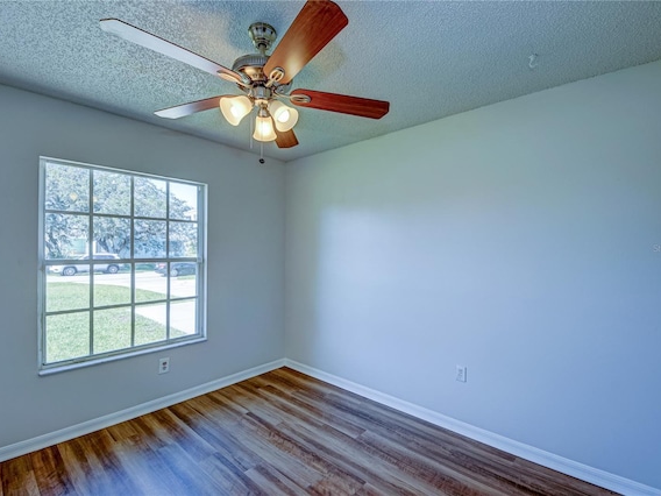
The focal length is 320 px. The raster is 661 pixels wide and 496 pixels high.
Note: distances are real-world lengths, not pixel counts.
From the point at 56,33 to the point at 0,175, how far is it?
3.57ft

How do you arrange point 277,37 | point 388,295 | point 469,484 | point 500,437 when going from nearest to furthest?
point 277,37 < point 469,484 < point 500,437 < point 388,295

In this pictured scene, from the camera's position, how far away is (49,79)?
1988 mm

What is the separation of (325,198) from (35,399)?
2864mm

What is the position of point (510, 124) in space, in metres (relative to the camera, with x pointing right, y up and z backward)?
(1.28, 0.89, -2.31)

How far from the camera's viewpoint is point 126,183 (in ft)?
8.63

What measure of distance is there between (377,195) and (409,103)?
35.4 inches

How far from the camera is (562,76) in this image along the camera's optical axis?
6.58 ft

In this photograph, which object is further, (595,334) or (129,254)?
(129,254)

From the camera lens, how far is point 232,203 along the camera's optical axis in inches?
131

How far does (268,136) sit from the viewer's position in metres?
1.77

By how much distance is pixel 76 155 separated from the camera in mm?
2322

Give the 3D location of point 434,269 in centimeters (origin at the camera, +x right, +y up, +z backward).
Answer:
(86, -18, -266)

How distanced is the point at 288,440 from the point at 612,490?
2.01 metres

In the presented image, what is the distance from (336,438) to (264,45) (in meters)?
2.58

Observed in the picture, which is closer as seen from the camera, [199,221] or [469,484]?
[469,484]

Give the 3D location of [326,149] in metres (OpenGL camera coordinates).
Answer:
(-0.05, 1.06, -3.43)

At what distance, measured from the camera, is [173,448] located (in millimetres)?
2205

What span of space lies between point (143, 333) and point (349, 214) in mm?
2181

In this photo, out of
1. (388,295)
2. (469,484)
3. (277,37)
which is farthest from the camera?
(388,295)

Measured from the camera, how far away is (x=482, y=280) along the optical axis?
243cm

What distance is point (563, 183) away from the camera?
2.12m

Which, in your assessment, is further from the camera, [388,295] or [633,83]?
[388,295]
